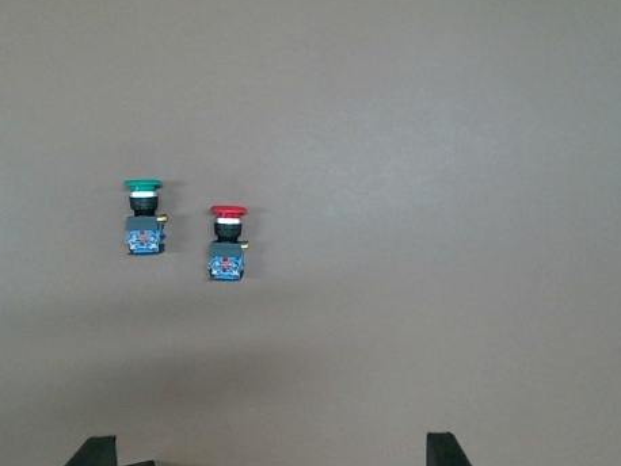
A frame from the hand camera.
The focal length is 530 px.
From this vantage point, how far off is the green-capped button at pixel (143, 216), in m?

0.558

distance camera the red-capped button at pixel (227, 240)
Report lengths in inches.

21.9

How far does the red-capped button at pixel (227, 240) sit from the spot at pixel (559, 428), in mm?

431

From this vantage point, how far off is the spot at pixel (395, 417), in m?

0.585

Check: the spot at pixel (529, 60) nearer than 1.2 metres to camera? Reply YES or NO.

YES

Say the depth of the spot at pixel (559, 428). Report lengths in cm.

58.8

